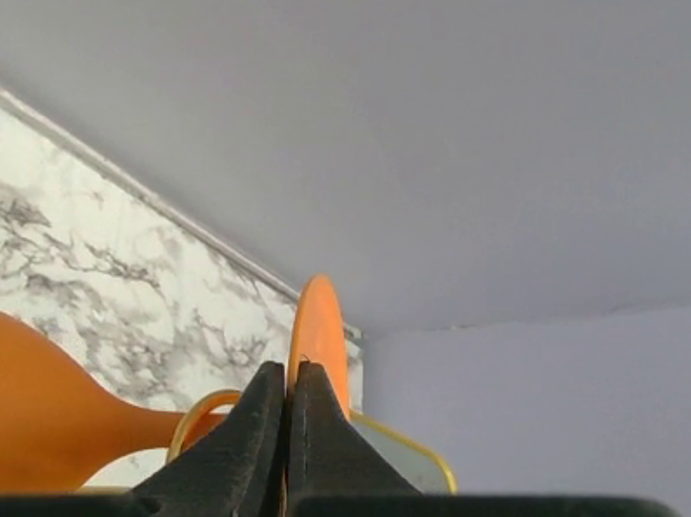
Operator: Find the real distance, not the image one, between point column 407, row 196 and point column 80, row 183. No need to be exact. Tell me briefly.
Robot: Best guess: 31 centimeters.
Operator: Find the real distance, not the image one, between point column 240, row 68 and point column 424, row 70. No need to be exact. Tell me briefly.
Robot: Best guess: 14 centimeters.
Operator: Find the real distance, not the image one, between point column 358, row 321 and point column 591, row 301. No need to be exact. Tell me briefly.
Robot: Best guess: 36 centimeters.
